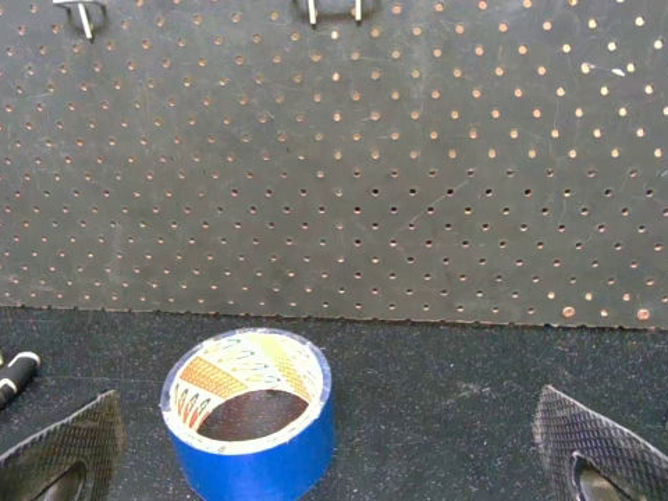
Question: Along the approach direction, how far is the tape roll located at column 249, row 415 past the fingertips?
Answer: 13.2 centimetres more.

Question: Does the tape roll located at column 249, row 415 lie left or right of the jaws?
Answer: Looks like left.

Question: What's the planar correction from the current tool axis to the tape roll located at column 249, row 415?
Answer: Move 5.3 centimetres left and 15.3 centimetres down.

